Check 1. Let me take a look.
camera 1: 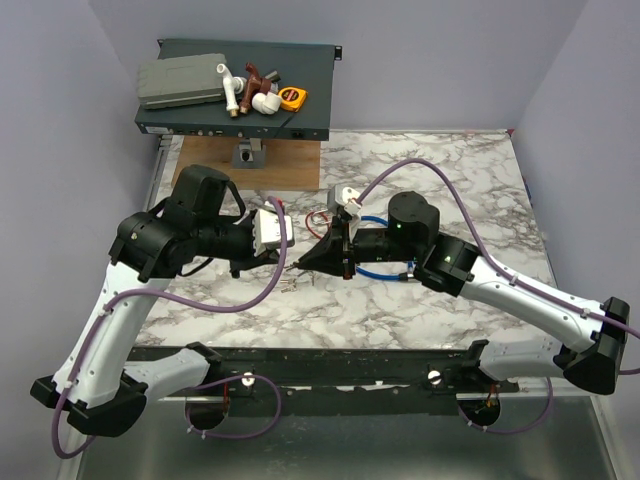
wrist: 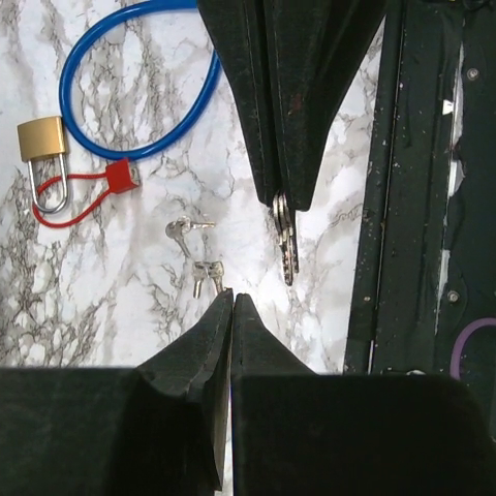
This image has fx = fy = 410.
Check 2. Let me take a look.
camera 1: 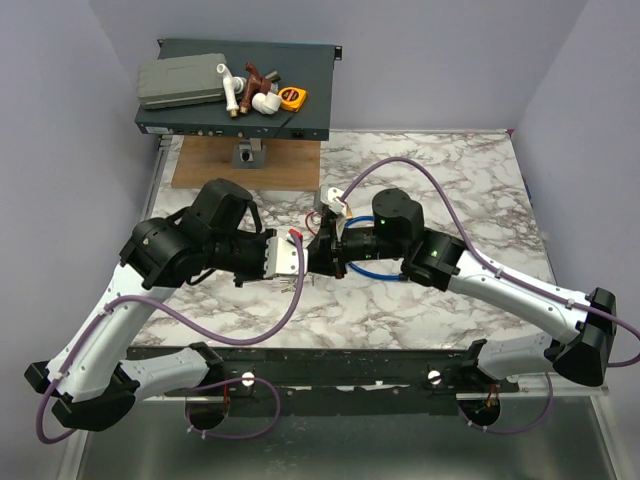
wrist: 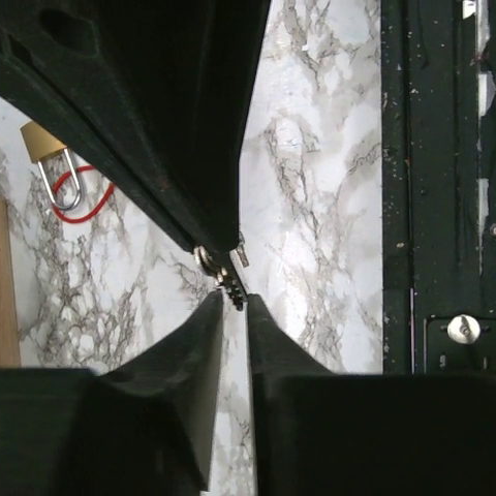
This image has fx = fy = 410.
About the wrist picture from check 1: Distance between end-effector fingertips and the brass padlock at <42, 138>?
17.1 inches
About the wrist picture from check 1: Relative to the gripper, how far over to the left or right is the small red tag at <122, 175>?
left 5.5 inches
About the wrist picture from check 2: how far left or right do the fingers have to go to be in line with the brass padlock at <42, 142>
left 9.5 inches
